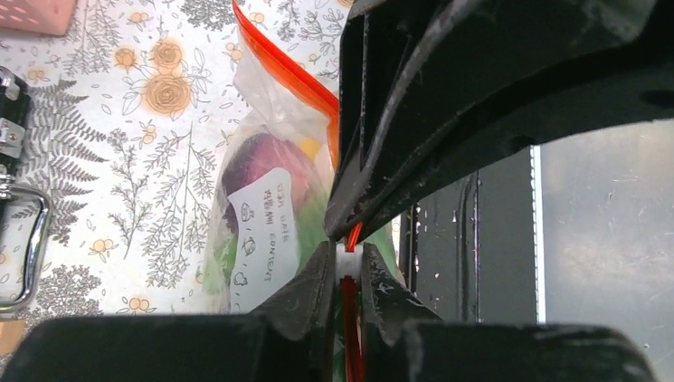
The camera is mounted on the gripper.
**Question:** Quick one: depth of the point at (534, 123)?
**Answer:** 9 cm

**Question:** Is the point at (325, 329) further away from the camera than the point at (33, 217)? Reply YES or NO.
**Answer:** NO

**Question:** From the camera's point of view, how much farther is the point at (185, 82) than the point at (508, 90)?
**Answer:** 30 cm

